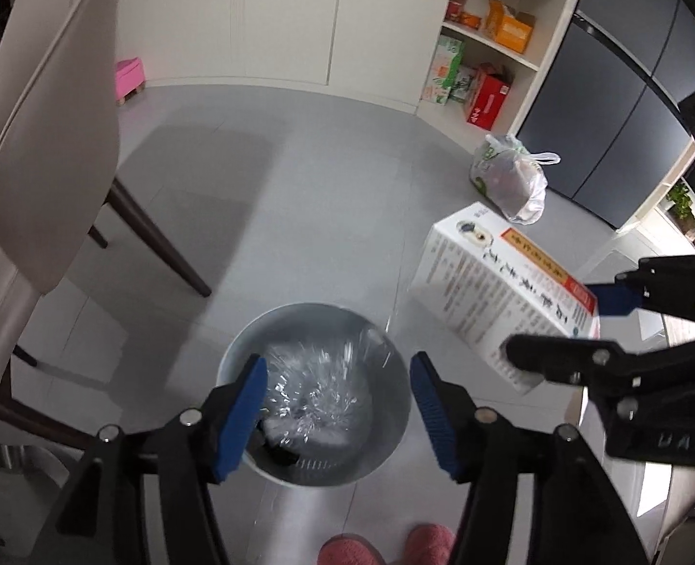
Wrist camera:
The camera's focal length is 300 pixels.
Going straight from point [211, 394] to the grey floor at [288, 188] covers 0.821 m.
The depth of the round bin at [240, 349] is 0.335 m.
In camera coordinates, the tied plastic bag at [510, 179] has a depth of 0.838 m.
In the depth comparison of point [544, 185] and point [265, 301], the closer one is point [265, 301].
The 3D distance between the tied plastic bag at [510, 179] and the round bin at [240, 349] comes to 0.941 m.
